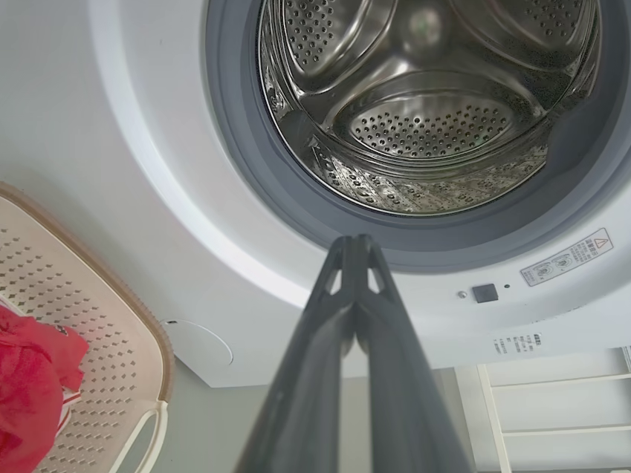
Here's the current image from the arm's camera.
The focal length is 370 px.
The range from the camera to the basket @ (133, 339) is 43 cm.
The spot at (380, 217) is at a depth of 41 cm.
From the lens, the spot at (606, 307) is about 31 cm away.
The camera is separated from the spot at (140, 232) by 41 cm.
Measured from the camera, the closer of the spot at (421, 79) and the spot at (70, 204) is the spot at (70, 204).
